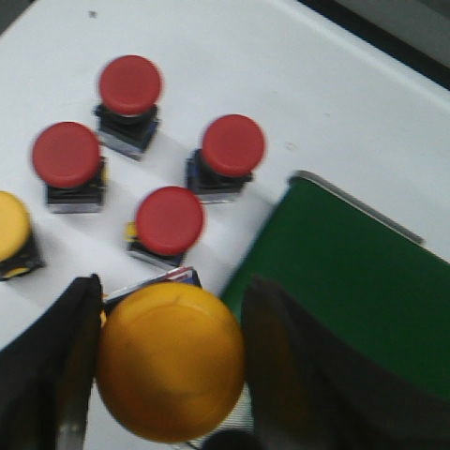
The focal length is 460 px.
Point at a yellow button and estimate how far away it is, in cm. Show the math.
Location: (171, 361)
Edges: (100, 393), (239, 329)
Apparent size = √((239 − 100)² + (393 − 329)²) = 153 px
True size ≈ 3.8 cm
Distance = focal length × true size ÷ apparent size = 460 × 3.8 ÷ 153 = 11.4 cm
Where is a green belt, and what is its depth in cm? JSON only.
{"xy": [359, 281], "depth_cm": 24.9}
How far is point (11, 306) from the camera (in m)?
0.295
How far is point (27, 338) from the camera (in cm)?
8.9
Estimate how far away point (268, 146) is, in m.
0.343
